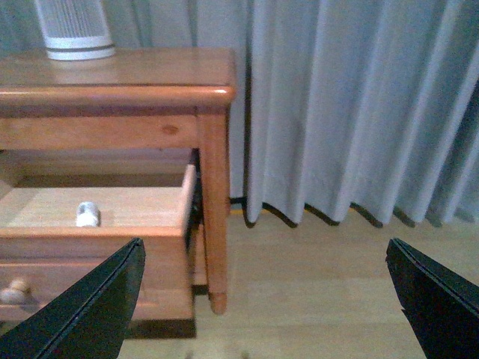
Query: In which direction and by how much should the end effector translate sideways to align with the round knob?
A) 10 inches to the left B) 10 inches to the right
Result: A
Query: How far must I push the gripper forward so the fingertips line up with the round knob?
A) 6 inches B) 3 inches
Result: A
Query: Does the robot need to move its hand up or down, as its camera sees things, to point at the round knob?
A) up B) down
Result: B
